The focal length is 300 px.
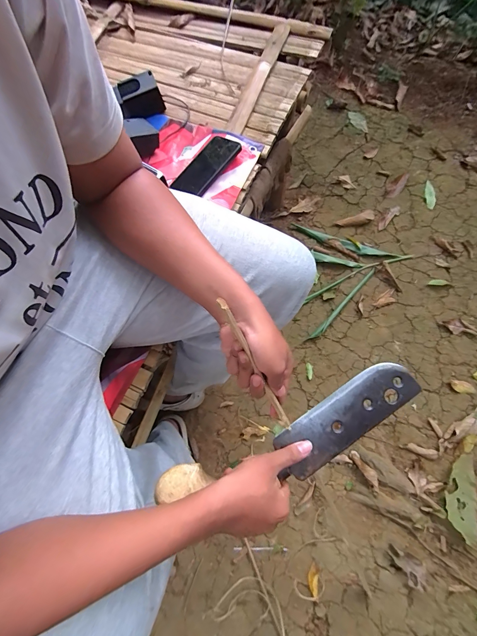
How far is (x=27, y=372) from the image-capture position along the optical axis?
1.128ft

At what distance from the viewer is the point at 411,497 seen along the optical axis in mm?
803

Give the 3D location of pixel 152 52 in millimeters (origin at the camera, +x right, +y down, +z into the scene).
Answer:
(-212, -658, 736)

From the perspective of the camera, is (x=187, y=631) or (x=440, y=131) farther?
(x=440, y=131)

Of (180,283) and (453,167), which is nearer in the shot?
(180,283)

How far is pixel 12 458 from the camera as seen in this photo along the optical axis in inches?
13.25

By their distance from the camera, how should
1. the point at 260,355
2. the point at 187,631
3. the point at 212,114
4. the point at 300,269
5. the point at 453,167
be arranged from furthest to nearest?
the point at 453,167 → the point at 187,631 → the point at 212,114 → the point at 300,269 → the point at 260,355

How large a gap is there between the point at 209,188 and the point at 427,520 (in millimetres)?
991

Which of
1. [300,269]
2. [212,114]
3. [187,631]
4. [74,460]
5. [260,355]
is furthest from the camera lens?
[187,631]

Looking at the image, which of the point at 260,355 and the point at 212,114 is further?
the point at 212,114

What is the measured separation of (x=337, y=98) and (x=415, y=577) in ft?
5.361

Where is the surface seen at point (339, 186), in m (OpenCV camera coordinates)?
(0.379, -0.491, 1.114)

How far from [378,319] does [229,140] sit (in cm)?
69.9

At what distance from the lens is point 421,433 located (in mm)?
876

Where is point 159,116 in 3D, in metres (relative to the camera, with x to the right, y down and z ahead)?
(-0.177, -0.448, 0.662)

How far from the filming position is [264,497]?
13.55 inches

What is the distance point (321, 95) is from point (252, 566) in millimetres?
1644

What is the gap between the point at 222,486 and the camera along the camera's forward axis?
34.2 centimetres

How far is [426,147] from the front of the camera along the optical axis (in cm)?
113.5

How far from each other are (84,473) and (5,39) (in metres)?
0.418

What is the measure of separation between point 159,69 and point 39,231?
68.7 cm

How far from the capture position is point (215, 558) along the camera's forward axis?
2.664 feet

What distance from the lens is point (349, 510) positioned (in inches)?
32.46
